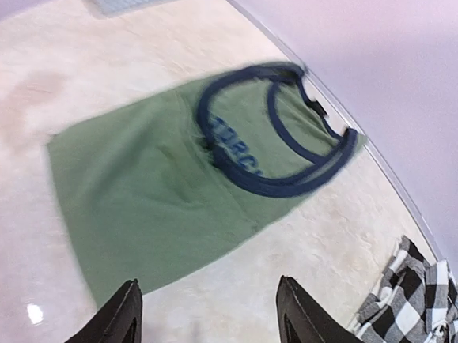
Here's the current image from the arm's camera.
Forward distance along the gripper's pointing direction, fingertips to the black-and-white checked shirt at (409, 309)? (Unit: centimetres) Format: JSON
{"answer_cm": 8.0}

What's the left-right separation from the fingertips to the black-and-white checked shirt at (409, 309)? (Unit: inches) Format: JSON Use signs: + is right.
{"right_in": 11.1}

